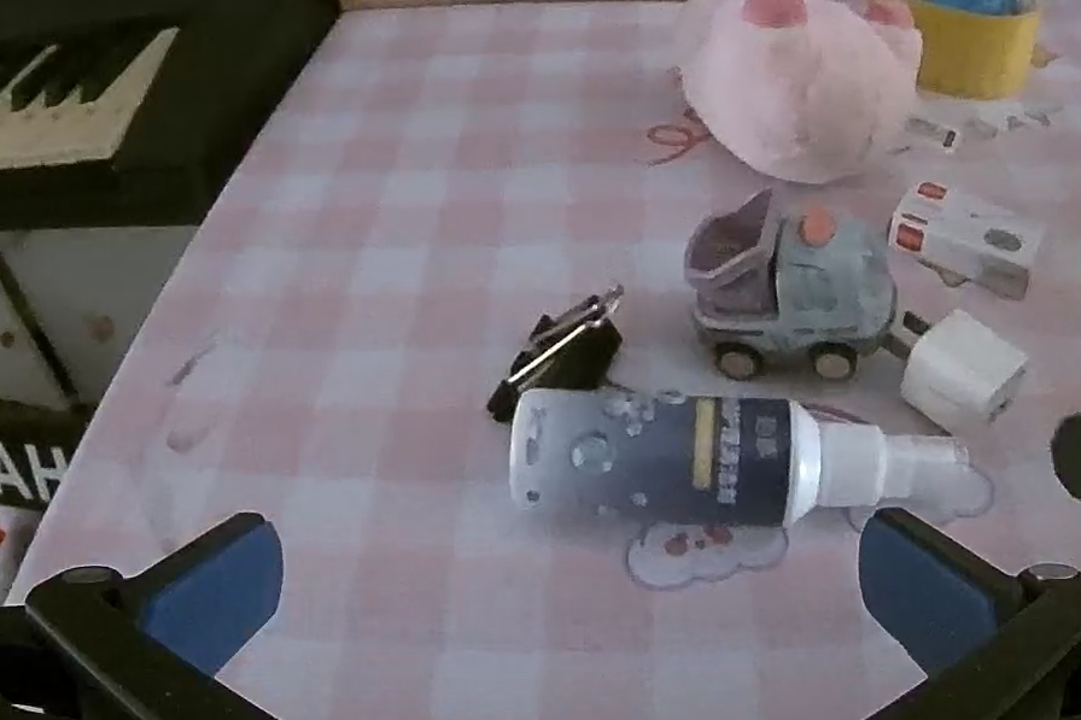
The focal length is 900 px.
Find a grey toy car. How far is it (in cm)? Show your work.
Location: (776, 282)
Opposite edges: (689, 283), (894, 286)
Size in the image = sqrt((894 - 689)^2 + (286 - 283)^2) = 205 px
True size ≈ 6.0 cm
Distance from the camera = focal length * true size / size in the image = 900 * 6.0 / 205 = 26.3 cm
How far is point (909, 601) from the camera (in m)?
0.116
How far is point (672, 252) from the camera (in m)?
0.319
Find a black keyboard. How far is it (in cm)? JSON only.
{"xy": [65, 54], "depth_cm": 45.8}
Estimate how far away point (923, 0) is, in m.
0.378
